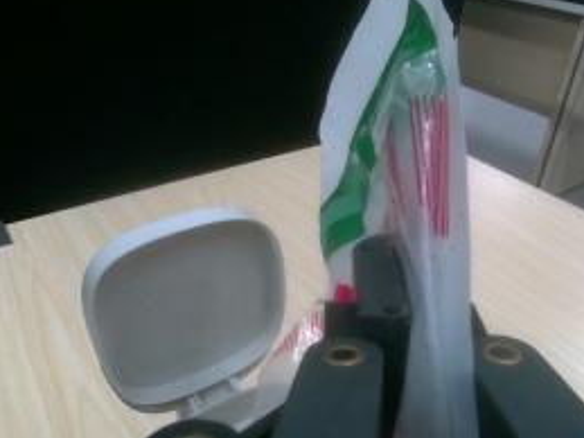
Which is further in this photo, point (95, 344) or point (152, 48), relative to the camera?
point (152, 48)

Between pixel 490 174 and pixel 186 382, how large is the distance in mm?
524

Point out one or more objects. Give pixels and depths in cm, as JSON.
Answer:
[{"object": "lid", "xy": [179, 308], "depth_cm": 18.7}]

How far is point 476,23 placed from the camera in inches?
69.18

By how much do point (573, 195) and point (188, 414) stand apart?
2.004 meters

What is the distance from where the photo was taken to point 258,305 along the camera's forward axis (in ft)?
0.689

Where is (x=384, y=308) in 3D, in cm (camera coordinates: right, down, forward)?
(1.5, 1.5, 8.0)

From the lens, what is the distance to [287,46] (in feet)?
3.468

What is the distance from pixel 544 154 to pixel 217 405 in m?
1.761

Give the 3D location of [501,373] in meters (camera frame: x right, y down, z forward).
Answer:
(0.029, 0.021, 0.064)

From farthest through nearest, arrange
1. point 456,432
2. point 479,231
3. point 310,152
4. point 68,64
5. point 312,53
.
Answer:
1. point 312,53
2. point 68,64
3. point 310,152
4. point 479,231
5. point 456,432

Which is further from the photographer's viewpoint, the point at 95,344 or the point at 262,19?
the point at 262,19

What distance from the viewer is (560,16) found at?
4.922ft

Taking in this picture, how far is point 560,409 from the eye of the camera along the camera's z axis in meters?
0.056

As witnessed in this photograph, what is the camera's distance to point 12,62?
0.914m

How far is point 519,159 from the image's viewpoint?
190.1cm

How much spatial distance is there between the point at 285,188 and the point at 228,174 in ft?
0.238

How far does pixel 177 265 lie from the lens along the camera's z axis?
0.581 ft
